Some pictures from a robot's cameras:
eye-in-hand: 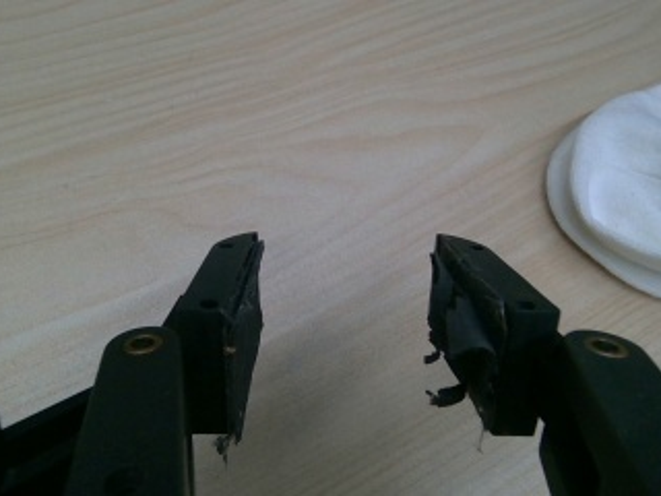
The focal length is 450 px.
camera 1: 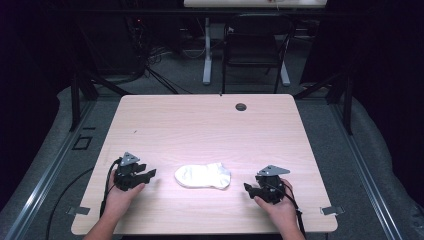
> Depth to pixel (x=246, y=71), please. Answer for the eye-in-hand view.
17.6 cm
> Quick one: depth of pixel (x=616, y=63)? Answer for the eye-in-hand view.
20.4 cm
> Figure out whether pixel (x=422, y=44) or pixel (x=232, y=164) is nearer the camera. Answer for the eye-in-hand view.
pixel (x=232, y=164)
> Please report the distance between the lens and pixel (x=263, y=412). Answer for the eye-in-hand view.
11.6 cm
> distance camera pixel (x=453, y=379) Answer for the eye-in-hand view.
12.7 cm
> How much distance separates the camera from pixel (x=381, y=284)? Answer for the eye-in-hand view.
13.8 cm
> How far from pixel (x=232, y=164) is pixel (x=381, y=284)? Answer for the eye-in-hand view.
6.5 cm
